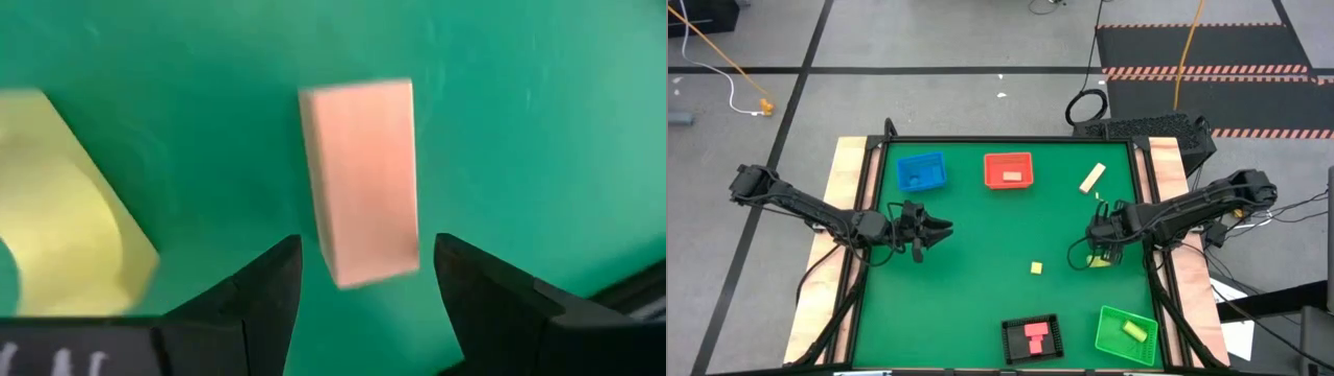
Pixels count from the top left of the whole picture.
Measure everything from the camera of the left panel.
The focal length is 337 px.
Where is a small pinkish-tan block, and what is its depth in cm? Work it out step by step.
Pixel: (362, 179)
Endpoints: (353, 84), (376, 281)
Size in pixels = sqrt((376 - 353)^2 + (281 - 84)^2) = 198 px
True size: about 5.3 cm
Distance from the camera = focal length * true size / size in pixels = 337 * 5.3 / 198 = 9.0 cm
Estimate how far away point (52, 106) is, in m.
0.087
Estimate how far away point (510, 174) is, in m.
0.132
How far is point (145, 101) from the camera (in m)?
0.093
